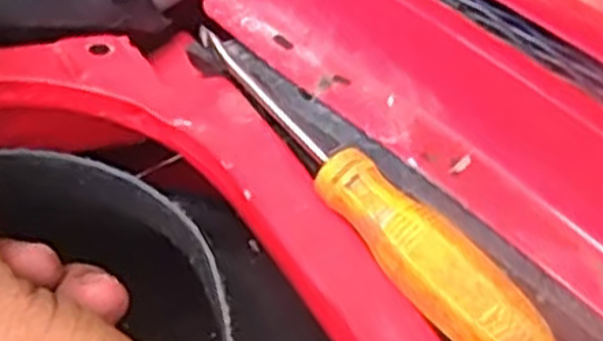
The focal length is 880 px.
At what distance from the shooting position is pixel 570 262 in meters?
0.274

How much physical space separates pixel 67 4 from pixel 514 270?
0.598 ft

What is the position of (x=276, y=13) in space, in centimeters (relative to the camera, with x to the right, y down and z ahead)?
(-0.9, -6.1, 34.0)

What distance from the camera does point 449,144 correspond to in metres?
0.298

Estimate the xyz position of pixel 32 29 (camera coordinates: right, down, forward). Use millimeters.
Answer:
(-96, -50, 319)

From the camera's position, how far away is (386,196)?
27.5 centimetres

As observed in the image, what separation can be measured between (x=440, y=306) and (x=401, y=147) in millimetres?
66

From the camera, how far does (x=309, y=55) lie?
1.073ft

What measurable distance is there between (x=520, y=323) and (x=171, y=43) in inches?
7.74

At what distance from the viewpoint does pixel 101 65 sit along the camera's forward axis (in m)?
0.321

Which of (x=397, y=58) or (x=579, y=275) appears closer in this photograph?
(x=579, y=275)

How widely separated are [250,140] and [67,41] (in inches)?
3.07

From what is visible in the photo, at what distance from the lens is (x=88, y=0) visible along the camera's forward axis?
0.322 m

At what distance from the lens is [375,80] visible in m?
0.317

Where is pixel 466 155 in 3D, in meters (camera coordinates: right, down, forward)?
(0.056, -0.005, 0.295)

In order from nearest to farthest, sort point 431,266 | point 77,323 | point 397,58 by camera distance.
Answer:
1. point 77,323
2. point 431,266
3. point 397,58

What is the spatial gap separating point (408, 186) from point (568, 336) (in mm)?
72

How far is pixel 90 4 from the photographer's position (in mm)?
323

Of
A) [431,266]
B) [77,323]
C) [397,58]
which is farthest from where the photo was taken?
[397,58]

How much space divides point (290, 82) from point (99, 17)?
2.94 inches

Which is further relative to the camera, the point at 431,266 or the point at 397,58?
the point at 397,58

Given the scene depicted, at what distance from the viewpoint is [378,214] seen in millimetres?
273

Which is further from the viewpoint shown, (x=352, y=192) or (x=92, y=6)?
(x=92, y=6)
